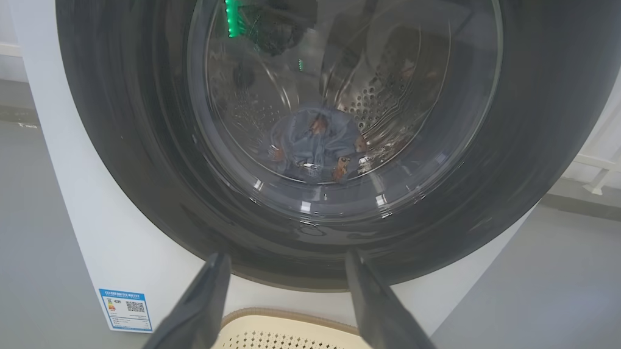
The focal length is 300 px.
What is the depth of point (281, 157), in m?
0.417
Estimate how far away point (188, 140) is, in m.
0.300
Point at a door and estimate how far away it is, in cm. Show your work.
Pixel: (119, 144)
Edges: (92, 142), (584, 142)
Span in the image = 584 − 92 = 492 px
Physical span ≈ 46.7 cm
Depth = focal length × physical span ÷ span in the image = 300 × 46.7 ÷ 492 = 28.5 cm
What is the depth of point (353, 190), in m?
0.411
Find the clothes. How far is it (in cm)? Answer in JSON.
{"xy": [315, 144], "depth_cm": 40.7}
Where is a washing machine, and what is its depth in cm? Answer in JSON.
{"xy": [108, 249], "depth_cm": 38.9}
